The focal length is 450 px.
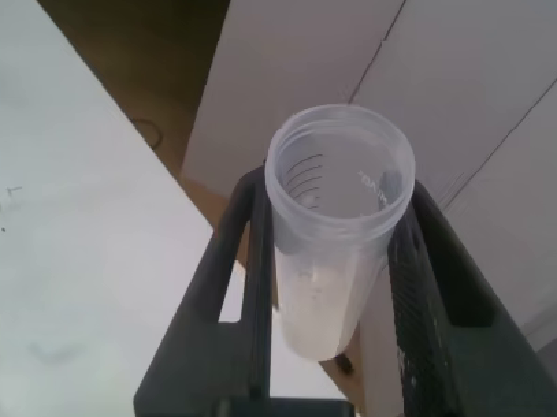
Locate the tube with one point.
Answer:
[337,227]

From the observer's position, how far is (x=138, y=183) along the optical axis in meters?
0.475

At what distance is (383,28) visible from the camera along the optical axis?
3.652ft

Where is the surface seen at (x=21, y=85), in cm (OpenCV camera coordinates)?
(-29.7, -14.2, 51.7)

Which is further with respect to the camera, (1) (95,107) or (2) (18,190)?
(1) (95,107)

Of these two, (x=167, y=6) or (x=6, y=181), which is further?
(x=167, y=6)

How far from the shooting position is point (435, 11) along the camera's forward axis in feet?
3.322

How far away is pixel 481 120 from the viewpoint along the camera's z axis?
998 mm

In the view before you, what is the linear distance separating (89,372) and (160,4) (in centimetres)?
259.7

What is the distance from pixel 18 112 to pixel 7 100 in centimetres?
2.4

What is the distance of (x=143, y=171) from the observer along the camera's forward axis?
0.488 m

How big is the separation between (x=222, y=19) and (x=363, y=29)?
1767 millimetres

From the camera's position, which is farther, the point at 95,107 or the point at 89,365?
the point at 95,107

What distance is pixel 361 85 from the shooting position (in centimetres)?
122.6

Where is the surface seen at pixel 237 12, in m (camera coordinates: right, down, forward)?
(-0.106, -0.508, 1.150)

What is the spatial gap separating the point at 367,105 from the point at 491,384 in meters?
1.225

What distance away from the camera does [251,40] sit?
1.192 metres

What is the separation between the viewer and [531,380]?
6.7cm
